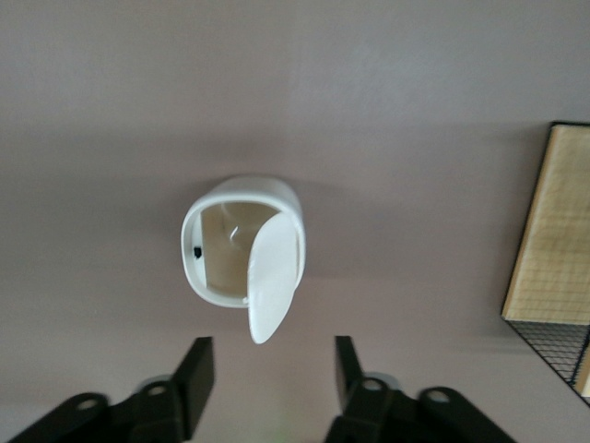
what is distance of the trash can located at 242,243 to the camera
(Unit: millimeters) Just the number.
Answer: 492
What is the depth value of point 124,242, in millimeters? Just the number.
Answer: 520
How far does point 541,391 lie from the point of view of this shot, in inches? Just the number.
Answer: 23.7
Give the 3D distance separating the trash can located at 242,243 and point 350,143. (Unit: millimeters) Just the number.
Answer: 200
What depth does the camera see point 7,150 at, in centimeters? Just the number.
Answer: 48.0
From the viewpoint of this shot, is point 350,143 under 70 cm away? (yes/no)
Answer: yes
